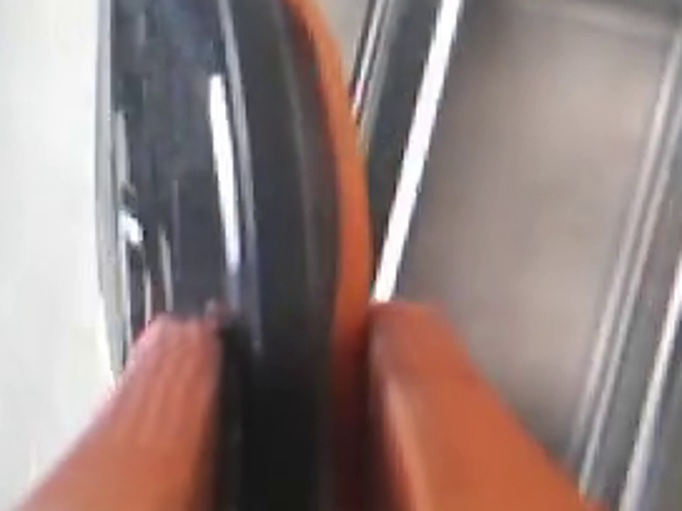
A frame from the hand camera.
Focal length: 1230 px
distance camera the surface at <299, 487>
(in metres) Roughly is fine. 0.11 meters
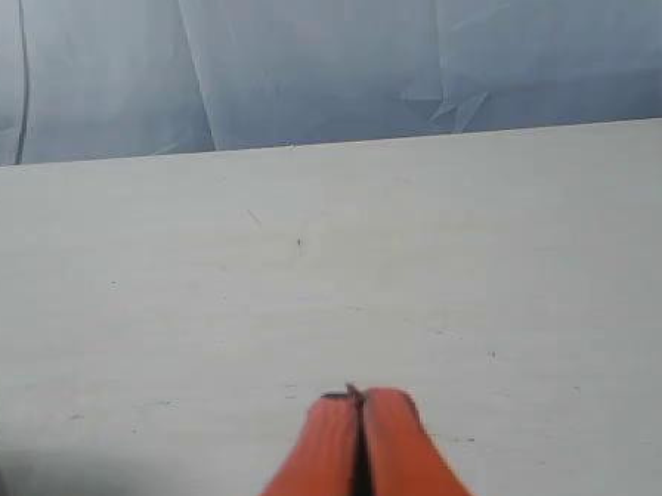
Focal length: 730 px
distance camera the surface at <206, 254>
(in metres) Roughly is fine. 0.54 meters
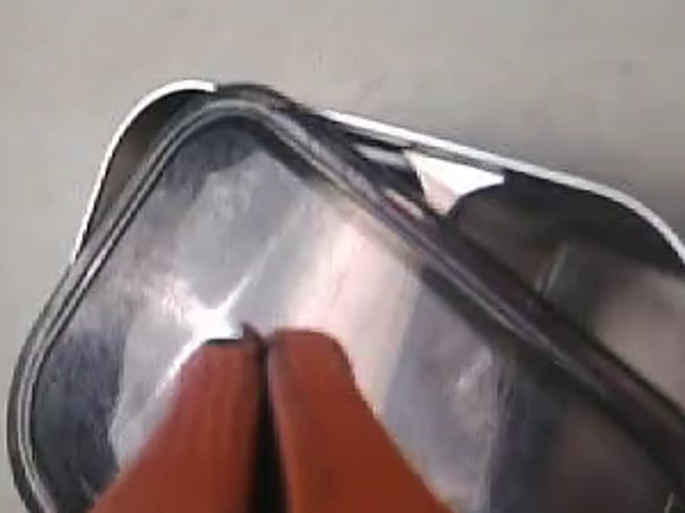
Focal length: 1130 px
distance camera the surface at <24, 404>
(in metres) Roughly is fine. 0.38 meters
